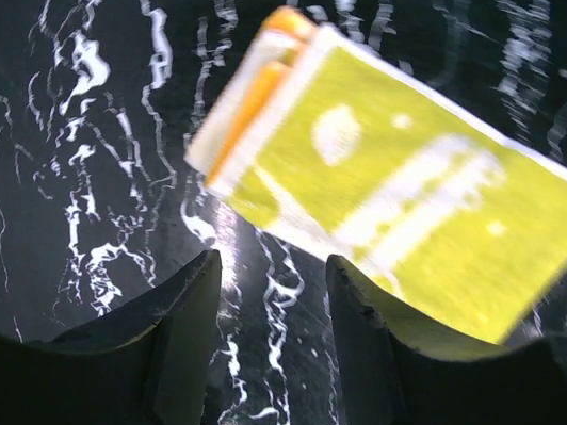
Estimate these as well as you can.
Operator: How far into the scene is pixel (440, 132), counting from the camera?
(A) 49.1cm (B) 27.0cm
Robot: (B)
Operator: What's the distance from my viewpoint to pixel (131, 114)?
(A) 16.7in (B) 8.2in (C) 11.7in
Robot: (C)
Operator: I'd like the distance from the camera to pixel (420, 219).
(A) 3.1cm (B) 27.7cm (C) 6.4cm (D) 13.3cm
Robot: (B)
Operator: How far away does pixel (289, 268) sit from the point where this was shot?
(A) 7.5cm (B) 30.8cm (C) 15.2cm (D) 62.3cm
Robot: (B)
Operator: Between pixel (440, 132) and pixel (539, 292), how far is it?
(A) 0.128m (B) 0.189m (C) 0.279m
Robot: (A)
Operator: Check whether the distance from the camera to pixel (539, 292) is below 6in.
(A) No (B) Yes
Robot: (A)
